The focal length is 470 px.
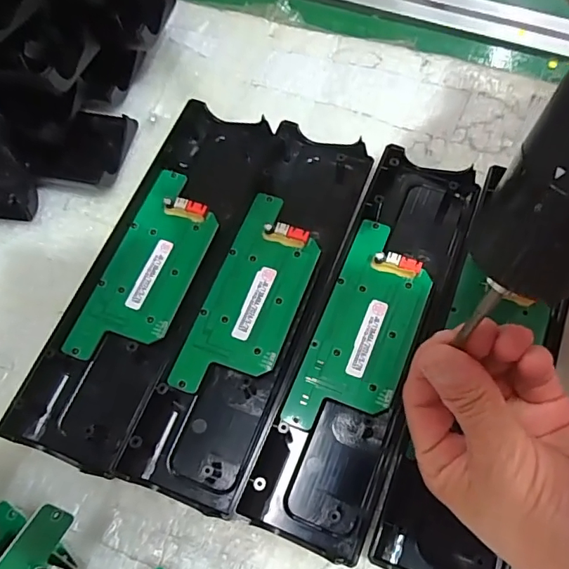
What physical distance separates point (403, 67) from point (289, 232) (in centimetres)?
17.5

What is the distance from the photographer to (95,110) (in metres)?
0.368

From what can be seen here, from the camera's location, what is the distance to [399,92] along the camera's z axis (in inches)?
14.41

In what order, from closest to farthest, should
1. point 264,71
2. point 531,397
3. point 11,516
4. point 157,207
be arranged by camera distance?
point 531,397, point 11,516, point 157,207, point 264,71

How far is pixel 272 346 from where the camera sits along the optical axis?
274mm

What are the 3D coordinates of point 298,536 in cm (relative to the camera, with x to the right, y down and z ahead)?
(0.7, 13.0, 23.2)

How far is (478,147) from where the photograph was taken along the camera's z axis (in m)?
0.341

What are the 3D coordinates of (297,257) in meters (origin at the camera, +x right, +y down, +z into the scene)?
(0.008, -0.016, 0.299)

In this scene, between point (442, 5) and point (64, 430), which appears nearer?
point (64, 430)

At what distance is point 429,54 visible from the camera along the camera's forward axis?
0.379m

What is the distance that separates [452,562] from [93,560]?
188 millimetres

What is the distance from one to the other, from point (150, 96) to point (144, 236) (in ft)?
0.429

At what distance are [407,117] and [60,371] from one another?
0.291m

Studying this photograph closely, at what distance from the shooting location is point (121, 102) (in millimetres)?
373

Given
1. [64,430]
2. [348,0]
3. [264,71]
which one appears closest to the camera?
[64,430]

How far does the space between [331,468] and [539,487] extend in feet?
0.392

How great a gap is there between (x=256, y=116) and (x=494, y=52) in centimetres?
19.8

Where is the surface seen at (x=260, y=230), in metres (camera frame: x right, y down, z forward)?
(-0.015, -0.034, 0.308)

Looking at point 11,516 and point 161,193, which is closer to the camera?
point 11,516

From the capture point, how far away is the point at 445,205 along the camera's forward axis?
31.6 cm

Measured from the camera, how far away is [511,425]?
16.3cm

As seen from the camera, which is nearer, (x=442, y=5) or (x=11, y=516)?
(x=11, y=516)

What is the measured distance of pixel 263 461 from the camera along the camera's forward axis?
0.828ft
